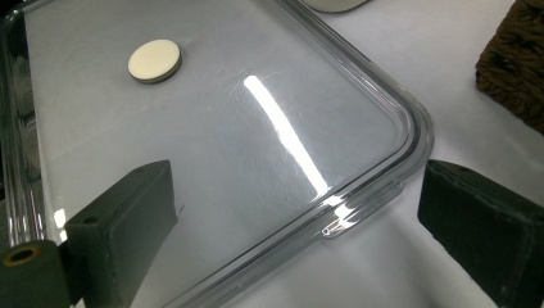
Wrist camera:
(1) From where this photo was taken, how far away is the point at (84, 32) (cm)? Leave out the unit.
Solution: 21.6
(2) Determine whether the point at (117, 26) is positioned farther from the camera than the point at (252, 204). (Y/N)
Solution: Y
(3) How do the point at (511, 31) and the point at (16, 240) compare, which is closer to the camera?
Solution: point at (511, 31)
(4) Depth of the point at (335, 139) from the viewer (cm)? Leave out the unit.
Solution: 13.8
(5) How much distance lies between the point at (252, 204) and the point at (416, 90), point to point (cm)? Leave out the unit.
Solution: 10.4
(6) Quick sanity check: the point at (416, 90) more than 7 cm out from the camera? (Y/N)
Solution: Y
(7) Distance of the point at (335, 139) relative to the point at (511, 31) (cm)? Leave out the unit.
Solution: 8.4
